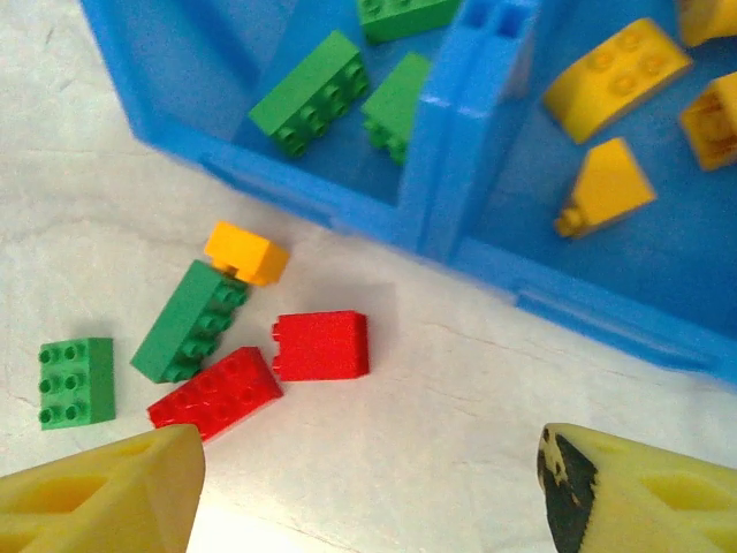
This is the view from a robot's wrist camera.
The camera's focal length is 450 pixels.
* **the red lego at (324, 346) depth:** 21.0 cm
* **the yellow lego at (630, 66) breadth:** 3.4 cm
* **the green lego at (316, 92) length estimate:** 6.2 cm
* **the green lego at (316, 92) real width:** 3.3 cm
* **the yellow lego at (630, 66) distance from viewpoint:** 21.0 cm
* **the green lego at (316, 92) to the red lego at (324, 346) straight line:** 12.7 cm
